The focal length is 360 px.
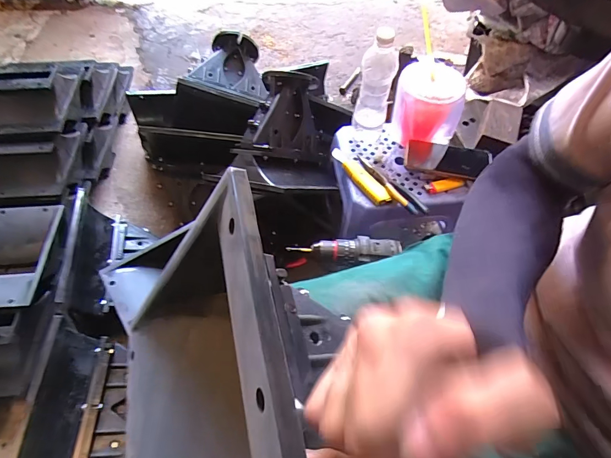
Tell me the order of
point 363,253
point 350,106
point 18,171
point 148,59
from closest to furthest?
point 363,253
point 18,171
point 350,106
point 148,59

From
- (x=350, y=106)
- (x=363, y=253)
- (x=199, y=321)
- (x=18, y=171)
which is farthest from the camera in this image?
(x=350, y=106)

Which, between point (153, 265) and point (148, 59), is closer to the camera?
point (153, 265)

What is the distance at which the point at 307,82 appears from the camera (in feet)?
2.41

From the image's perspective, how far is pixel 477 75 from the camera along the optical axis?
41.18 inches

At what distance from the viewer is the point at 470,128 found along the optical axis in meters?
0.96

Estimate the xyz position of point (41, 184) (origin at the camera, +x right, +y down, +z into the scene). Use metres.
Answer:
(-0.590, -0.099, 0.808)

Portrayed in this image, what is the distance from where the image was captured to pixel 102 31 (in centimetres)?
145.4

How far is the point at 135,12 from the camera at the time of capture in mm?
1594

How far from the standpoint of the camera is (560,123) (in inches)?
10.49

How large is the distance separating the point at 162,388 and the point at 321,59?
1.38 m

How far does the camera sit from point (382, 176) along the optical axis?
0.67 meters

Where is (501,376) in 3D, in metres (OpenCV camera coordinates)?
(0.071, 0.054, 0.132)

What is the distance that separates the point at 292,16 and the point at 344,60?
45.3 centimetres

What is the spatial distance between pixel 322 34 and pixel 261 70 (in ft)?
1.03

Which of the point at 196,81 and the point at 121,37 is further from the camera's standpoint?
the point at 121,37

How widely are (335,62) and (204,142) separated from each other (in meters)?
0.77

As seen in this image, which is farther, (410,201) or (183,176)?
(183,176)

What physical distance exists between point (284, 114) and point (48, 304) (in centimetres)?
57.7

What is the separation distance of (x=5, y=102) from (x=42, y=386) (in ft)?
2.05

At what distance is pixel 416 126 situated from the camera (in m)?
0.73

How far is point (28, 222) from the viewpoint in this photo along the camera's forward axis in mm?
775

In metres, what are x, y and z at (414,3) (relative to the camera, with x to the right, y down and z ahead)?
(0.526, -1.087, 1.741)
